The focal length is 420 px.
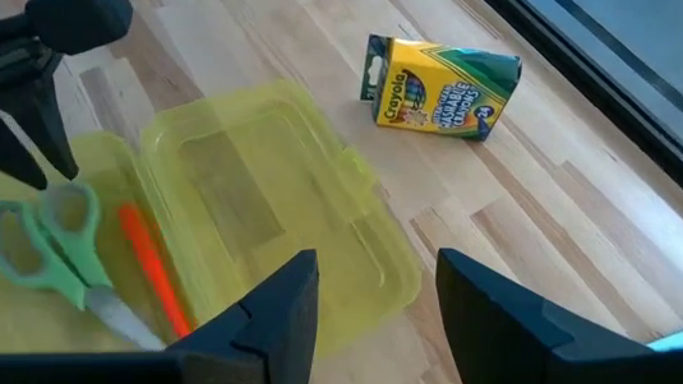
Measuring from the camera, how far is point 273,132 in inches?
14.12

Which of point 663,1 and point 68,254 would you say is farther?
point 663,1

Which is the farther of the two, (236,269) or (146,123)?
(146,123)

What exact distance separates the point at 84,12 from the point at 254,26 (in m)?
0.219

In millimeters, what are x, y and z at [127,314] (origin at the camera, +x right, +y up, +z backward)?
(-143, -82, -275)

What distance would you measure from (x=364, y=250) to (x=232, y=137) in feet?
0.485

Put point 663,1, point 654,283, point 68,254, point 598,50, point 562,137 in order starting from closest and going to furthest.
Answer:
point 68,254 < point 654,283 < point 562,137 < point 598,50 < point 663,1

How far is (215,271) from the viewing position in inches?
11.78

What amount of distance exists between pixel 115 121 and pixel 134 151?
3.8 centimetres

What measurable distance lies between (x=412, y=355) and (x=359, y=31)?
312 mm

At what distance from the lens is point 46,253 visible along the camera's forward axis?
28.9 centimetres

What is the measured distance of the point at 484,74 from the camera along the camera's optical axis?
12.22 inches

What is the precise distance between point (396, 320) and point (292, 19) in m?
0.312

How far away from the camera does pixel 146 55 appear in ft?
1.280

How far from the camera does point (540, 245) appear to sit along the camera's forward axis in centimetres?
32.9

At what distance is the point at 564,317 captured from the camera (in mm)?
67

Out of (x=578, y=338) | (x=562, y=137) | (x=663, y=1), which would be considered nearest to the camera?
(x=578, y=338)

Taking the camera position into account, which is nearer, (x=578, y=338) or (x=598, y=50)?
(x=578, y=338)

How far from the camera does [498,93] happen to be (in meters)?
0.321

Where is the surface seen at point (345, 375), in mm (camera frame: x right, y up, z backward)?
(3, -123, -274)

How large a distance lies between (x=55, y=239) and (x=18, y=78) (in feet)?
0.411

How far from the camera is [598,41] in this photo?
65.79 inches

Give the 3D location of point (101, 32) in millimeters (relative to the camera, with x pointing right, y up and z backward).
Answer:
(-130, 87, -224)
